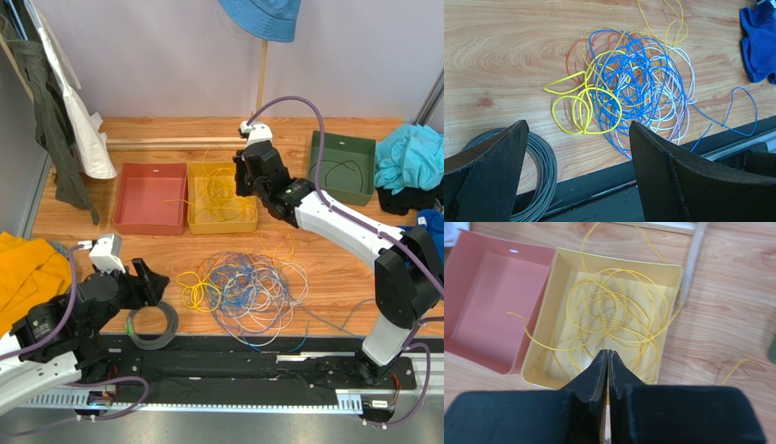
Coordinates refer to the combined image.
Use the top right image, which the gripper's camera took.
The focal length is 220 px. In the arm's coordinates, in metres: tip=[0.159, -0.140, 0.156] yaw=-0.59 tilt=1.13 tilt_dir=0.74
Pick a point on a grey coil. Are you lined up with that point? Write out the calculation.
Grey coil: at (539, 159)
Where the gripper would land if it went straight down: (524, 135)
Error right in the image ≈ 0.020 m
Error up in the image ≈ -0.030 m
Image right, in the arm's axes = (cos(yaw), sin(yaw)) = (cos(-0.59), sin(-0.59)) = (0.831, -0.556)
Image up, in the arm's axes = (-sin(yaw), cos(yaw)) = (0.556, 0.831)
Move = error right × image right + error up × image up = 0.020 × (0.831, -0.556) + (-0.030) × (0.556, 0.831) = (0.000, -0.036) m
Target = tip + move = (0.159, -0.140) + (0.000, -0.036) = (0.159, -0.176) m
Distance to move = √(0.000² + (-0.036)²) = 0.036 m
Lined up (within 0.02 m)? 0.036 ≥ 0.02, so no
